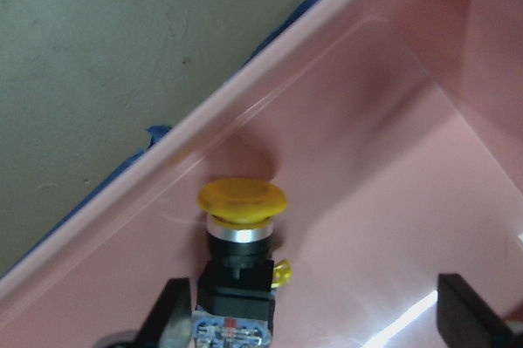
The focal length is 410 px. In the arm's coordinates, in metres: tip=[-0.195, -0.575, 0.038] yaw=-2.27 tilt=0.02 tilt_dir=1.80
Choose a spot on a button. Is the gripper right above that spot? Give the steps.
Button: at (237, 261)
Where the gripper would land: (307, 248)
Gap right in the image ≈ -0.031 m
Gap up in the image ≈ 0.007 m (measured in the arm's xy plane; from this camera angle, the point appears below the landing spot)
Image right, in the arm's axes = (cos(yaw), sin(yaw)) = (cos(-2.27), sin(-2.27)) = (-0.644, -0.765)
Image up, in the arm's axes = (-sin(yaw), cos(yaw)) = (0.765, -0.644)
Move = gap right × image right + gap up × image up = -0.031 × (-0.644, -0.765) + 0.007 × (0.765, -0.644) = (0.025, 0.019) m
New position = tip + move = (-0.195, -0.575) + (0.025, 0.019) = (-0.170, -0.556) m
Length of the move = √(0.025² + 0.019²) = 0.031 m
Lined up (within 0.02 m)? 0.031 ≥ 0.02, so no
